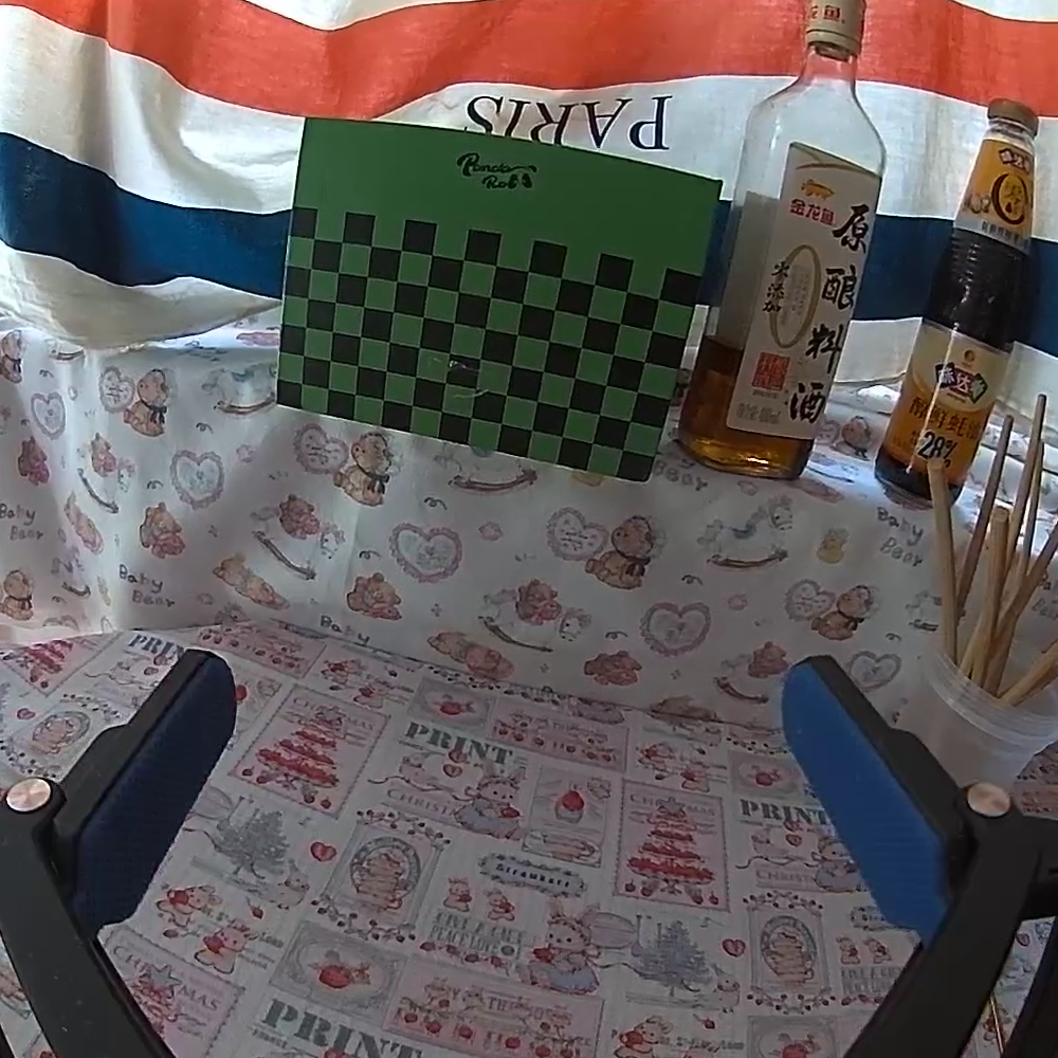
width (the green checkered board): 3.7 in
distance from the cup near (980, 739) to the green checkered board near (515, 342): 11.2 in
